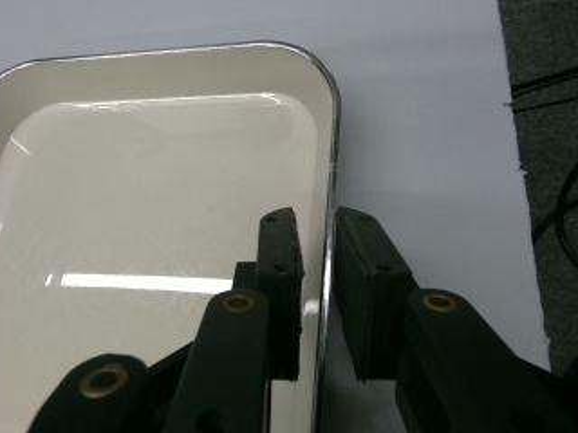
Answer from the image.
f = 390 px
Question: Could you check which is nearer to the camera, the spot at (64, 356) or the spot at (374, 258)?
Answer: spot at (374, 258)

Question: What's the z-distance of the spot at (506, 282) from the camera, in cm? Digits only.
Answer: 11.0

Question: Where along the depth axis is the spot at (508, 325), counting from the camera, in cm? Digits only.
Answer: 10.6

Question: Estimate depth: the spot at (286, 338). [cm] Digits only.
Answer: 7.4

